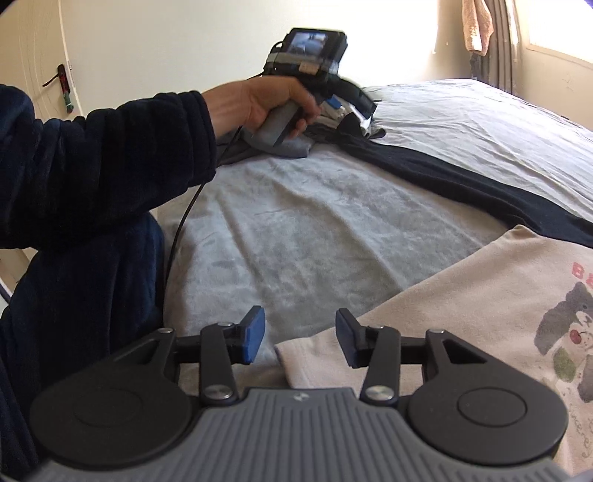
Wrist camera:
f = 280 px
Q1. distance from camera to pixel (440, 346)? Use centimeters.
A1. 7.5 cm

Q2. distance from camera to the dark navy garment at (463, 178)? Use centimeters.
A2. 33.2 cm

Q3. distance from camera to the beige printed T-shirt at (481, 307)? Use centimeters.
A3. 18.6 cm

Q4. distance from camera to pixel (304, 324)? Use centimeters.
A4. 21.1 cm

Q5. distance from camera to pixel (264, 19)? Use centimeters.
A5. 118.0 cm

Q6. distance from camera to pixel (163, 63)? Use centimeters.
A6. 111.4 cm

